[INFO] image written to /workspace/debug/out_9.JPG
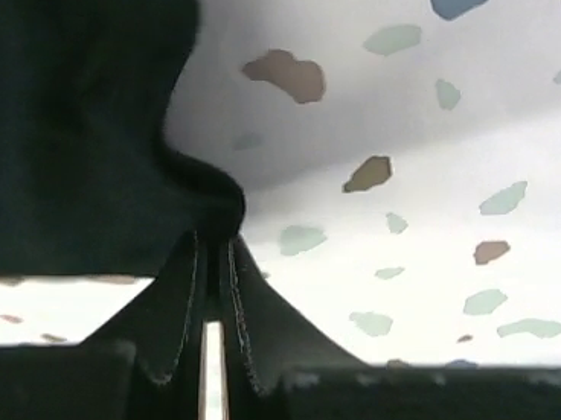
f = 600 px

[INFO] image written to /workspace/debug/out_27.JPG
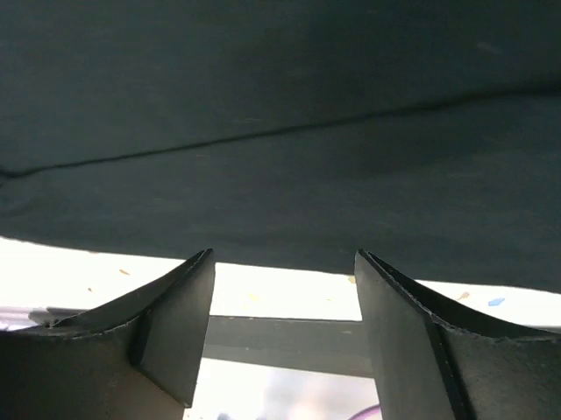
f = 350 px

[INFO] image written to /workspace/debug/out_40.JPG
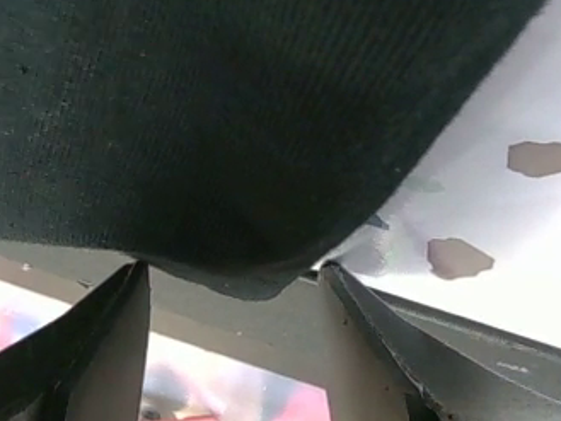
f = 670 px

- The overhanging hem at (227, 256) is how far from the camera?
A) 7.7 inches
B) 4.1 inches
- B) 4.1 inches
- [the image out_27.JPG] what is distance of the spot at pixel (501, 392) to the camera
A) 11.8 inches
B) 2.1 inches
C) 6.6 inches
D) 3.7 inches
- B) 2.1 inches
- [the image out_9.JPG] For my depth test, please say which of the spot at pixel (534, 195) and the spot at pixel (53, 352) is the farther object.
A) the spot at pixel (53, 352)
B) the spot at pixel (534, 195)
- B) the spot at pixel (534, 195)
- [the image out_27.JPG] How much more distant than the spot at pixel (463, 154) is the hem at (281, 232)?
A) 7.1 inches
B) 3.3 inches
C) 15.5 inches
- B) 3.3 inches
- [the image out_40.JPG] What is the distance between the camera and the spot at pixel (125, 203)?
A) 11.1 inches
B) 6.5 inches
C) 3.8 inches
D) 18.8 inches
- C) 3.8 inches
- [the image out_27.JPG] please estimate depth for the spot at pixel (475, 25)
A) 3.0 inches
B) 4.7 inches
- B) 4.7 inches
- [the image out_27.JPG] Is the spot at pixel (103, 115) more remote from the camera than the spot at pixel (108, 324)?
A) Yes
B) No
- A) Yes
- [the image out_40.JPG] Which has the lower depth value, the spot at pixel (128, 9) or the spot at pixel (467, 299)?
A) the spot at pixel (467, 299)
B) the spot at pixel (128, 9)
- B) the spot at pixel (128, 9)
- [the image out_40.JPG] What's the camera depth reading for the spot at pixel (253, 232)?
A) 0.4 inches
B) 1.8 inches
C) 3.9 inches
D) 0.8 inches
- C) 3.9 inches
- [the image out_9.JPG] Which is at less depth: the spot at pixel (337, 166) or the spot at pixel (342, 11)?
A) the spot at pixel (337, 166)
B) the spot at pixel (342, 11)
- B) the spot at pixel (342, 11)
